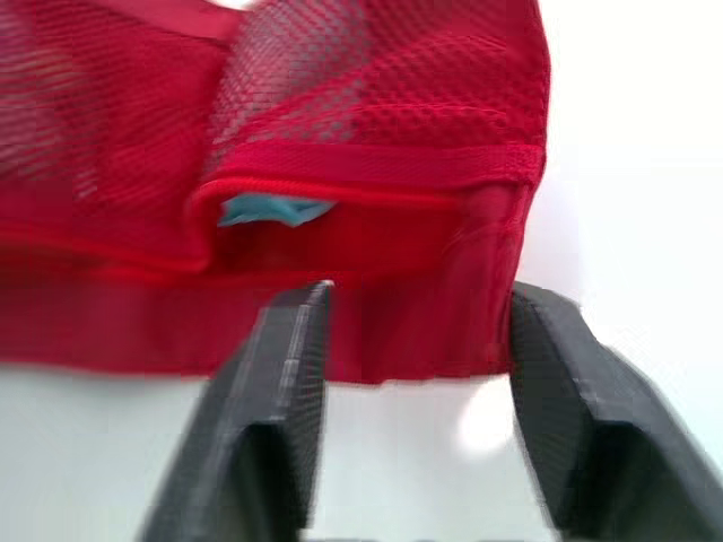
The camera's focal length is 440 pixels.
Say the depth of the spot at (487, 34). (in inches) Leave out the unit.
4
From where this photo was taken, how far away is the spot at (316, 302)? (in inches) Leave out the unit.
3
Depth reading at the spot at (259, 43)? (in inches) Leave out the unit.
6
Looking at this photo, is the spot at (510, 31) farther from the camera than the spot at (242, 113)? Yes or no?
No.
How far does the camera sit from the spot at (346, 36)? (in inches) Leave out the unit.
5
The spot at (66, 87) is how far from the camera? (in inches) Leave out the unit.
6
